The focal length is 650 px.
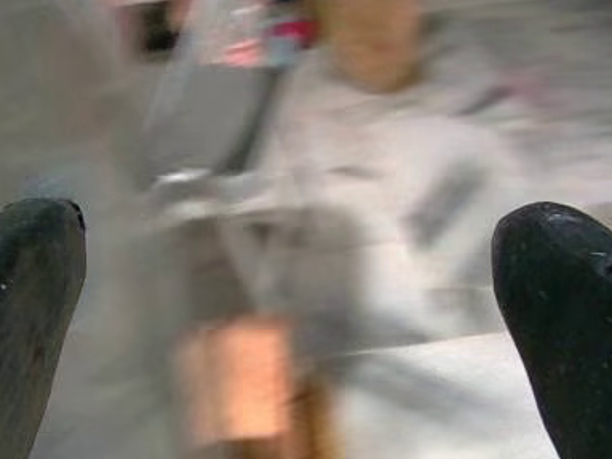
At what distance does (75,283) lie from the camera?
0.098m

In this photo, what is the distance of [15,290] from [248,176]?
822 mm

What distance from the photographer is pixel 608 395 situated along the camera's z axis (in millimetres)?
77

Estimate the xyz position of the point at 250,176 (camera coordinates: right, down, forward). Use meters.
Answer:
(-0.079, -0.071, 0.891)

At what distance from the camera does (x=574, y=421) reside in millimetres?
83

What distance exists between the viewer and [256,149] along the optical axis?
0.918m

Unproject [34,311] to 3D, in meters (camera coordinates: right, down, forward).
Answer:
(-0.033, 0.010, 0.078)

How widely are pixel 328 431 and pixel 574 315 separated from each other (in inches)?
37.38

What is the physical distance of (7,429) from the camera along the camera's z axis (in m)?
0.071

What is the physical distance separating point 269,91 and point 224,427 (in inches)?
20.62

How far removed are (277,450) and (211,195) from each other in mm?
336

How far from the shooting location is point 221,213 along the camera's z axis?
0.895 m

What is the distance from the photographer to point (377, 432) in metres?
0.997

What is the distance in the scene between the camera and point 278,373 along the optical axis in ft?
2.859

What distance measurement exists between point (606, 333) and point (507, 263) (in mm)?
25

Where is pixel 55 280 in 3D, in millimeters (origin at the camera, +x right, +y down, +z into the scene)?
(-34, 7, 86)

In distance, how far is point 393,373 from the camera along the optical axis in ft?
3.543
